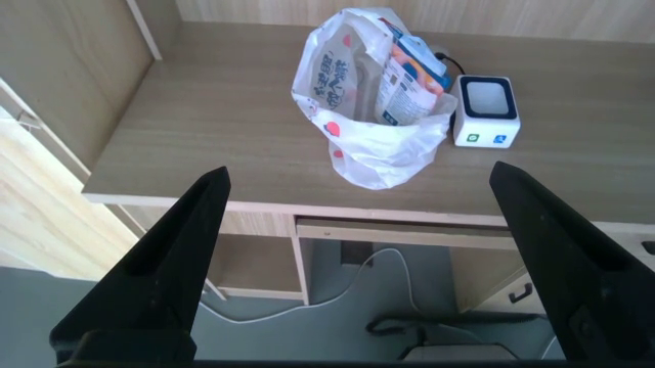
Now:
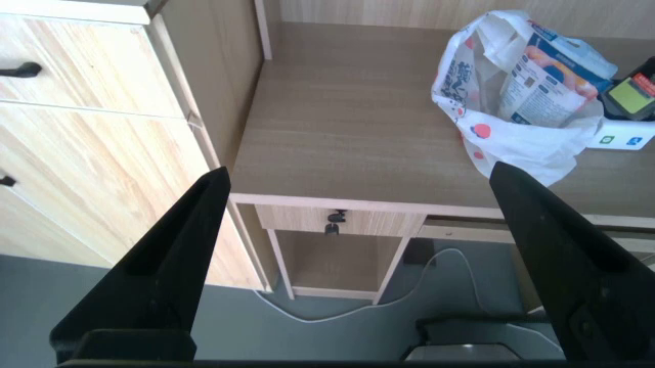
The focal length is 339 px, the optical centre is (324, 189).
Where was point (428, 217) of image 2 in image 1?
[297, 217]
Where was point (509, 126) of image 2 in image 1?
[353, 124]
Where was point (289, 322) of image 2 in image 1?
[219, 322]
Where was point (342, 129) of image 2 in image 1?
[213, 128]
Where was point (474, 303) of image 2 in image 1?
[407, 302]
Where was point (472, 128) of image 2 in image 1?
[325, 126]
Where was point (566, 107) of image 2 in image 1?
[422, 105]
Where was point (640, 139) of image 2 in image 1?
[504, 137]
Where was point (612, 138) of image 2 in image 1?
[477, 136]
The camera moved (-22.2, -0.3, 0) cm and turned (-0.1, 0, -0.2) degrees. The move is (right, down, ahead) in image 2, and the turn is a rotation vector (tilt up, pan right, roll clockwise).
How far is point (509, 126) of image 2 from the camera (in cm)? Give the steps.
Same point in image 1: (353, 124)
Lens distortion: small
Corrected for the turn = (353, 124) rotated by (0.1, 0, 0.2) degrees = (353, 123)
Disparity in x = 353 - 509 = -156 px
Pixels from centre = 353 - 324 = 29 px
Depth = (focal length · move right - pixels from centre · move ahead) / disparity = (339 · (-22.2) - 29 · 0) / (-156) = (-7525.8 - 0) / (-156) = -7525.8 / (-156) = 48.2 cm
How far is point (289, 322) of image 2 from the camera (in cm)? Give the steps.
Same point in image 1: (219, 322)
Lens distortion: small
Corrected for the turn = (219, 322) rotated by (0.1, 0, 0.2) degrees = (219, 321)
Disparity in x = 219 - 289 = -70 px
Pixels from centre = 219 - 324 = -105 px
Depth = (focal length · move right - pixels from centre · move ahead) / disparity = (339 · (-22.2) - (-105) · 0) / (-70) = (-7525.8 - 0) / (-70) = -7525.8 / (-70) = 107.5 cm
